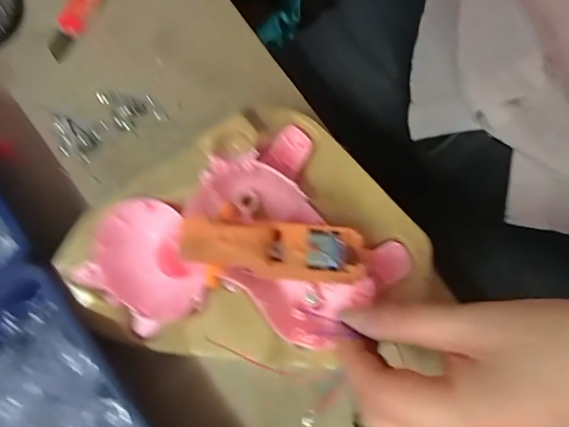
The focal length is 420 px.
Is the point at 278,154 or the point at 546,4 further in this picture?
the point at 278,154

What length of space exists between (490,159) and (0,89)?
1.217ft

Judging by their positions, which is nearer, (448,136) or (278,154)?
(278,154)

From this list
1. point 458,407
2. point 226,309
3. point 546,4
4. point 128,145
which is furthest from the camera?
point 128,145

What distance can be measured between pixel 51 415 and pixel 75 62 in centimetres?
24.7

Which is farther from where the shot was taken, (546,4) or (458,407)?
(546,4)

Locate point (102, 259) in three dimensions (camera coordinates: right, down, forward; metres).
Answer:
(-0.106, 0.027, 0.245)

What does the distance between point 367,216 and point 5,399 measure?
22.8 centimetres

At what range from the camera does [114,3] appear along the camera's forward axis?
32.5 centimetres

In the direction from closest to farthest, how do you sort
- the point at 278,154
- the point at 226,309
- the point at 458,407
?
the point at 458,407 < the point at 226,309 < the point at 278,154

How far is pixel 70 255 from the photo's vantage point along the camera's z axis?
241 mm

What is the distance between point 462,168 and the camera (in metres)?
0.325

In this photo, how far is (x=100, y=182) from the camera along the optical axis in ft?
0.993

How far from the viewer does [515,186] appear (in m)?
0.298

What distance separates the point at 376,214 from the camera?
253 millimetres

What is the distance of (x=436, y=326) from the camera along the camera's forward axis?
179 millimetres

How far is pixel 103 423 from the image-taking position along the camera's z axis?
22.7cm

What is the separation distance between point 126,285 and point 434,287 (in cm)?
18.0

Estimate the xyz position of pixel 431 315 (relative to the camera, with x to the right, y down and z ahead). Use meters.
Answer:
(0.064, 0.044, 0.182)

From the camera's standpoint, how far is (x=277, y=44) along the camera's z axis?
71.5 centimetres

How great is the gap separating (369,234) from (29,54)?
293 mm

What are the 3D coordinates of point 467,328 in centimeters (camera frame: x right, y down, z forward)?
(7.6, 4.8, 17.4)

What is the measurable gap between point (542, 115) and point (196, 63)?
23.7 cm
